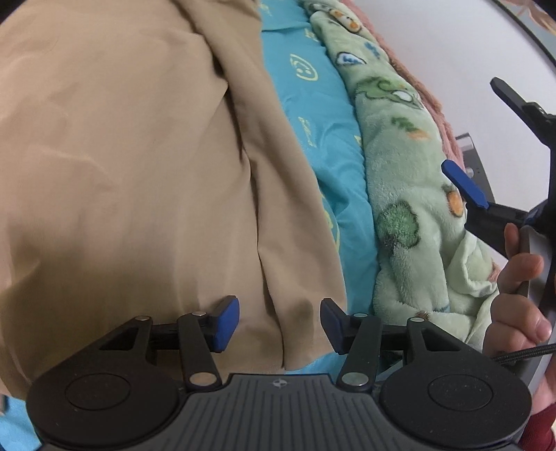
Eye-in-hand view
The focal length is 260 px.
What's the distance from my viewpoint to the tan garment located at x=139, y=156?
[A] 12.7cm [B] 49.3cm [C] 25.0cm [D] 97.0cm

A

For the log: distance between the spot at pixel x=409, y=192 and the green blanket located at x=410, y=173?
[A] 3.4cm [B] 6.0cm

A

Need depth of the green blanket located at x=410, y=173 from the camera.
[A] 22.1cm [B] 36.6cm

B

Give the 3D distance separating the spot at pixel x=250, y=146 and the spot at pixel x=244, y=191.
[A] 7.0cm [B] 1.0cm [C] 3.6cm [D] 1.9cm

C

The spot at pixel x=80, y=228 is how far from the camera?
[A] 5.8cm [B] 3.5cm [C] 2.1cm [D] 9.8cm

D

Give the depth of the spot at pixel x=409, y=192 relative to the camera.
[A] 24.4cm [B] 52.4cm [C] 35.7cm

C

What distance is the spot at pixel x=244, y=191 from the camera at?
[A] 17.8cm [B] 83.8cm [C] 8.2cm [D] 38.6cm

A

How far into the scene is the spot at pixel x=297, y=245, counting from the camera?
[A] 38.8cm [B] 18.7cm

B

